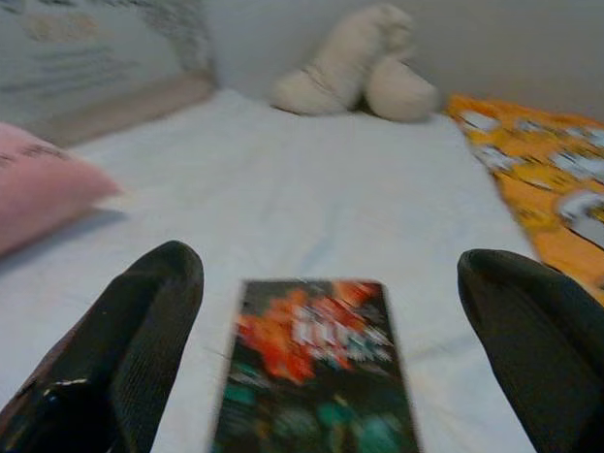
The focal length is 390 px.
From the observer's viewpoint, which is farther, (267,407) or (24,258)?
(24,258)

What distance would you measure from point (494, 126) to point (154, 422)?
1.079 metres

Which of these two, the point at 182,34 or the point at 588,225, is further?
the point at 182,34

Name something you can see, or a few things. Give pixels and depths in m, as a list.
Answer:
- dark book [315, 379]: 0.282 m

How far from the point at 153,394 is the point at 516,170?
0.804 meters

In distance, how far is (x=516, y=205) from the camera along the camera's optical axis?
59.9cm

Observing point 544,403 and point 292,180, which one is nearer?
point 544,403

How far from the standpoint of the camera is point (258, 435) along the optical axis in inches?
9.83

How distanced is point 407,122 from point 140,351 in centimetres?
101.7

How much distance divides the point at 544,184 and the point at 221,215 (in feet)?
1.801

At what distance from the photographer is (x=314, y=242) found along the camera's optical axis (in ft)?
1.571

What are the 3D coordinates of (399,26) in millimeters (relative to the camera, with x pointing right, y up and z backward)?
(246, 504, -992)

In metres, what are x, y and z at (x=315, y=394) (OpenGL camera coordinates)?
(0.009, -0.116, -0.273)

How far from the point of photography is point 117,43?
863mm

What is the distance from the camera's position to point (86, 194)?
0.458m

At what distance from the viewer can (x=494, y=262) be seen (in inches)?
3.49

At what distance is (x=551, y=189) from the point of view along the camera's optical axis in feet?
2.169

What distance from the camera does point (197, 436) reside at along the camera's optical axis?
25.3 cm
